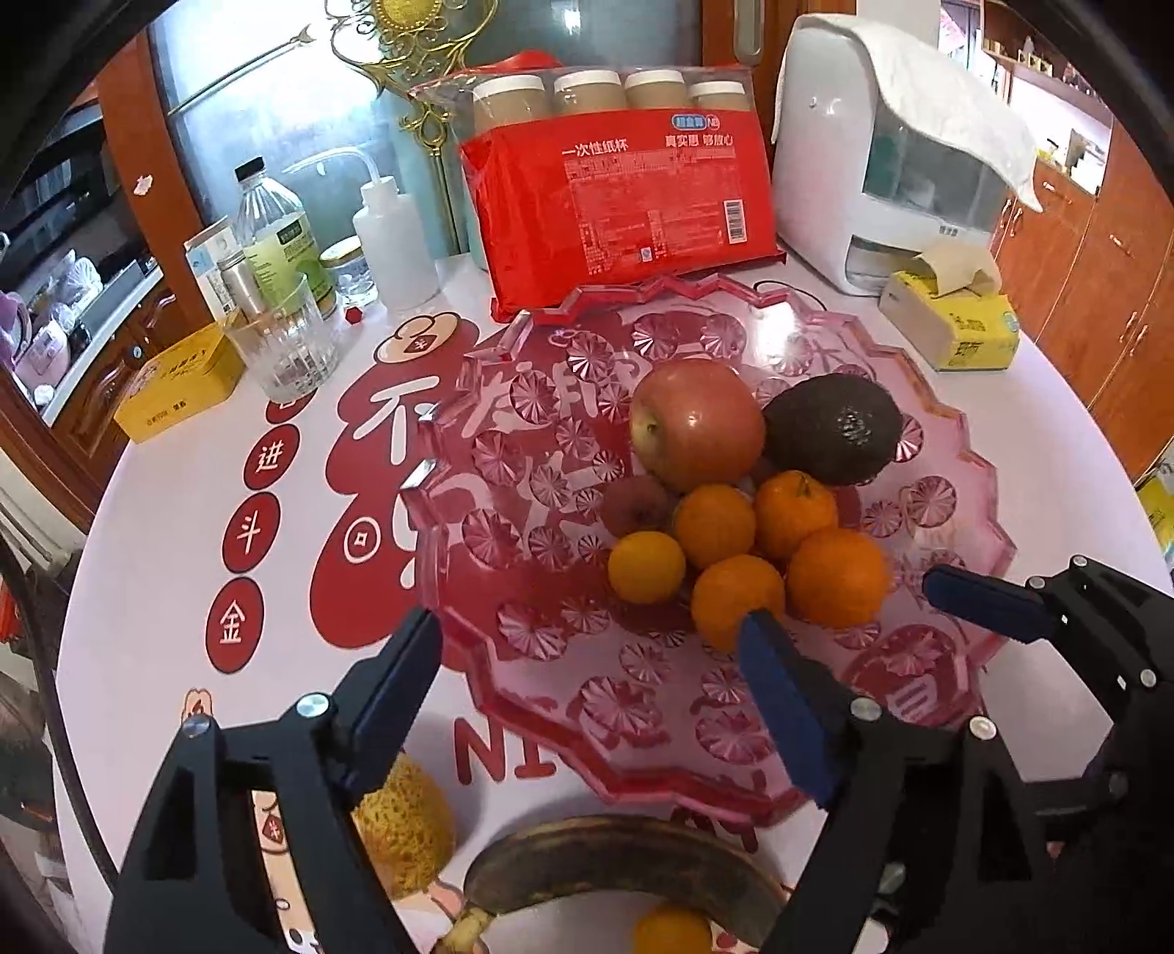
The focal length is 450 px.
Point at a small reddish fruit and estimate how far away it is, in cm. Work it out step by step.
Pixel: (636, 503)
Opposite edges: (597, 512), (674, 497)
Span in the image = √((674 − 597)² + (512 − 497)²) = 78 px
Real span ≈ 3.7 cm
Depth = focal length × real span / span in the image = 450 × 3.7 / 78 = 21.3 cm
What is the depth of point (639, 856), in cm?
12.1
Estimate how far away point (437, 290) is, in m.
0.391
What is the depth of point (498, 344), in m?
0.218
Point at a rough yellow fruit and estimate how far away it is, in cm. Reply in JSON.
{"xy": [403, 829], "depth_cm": 11.4}
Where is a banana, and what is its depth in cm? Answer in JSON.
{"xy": [624, 855], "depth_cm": 12.2}
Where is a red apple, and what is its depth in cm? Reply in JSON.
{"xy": [698, 422], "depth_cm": 19.9}
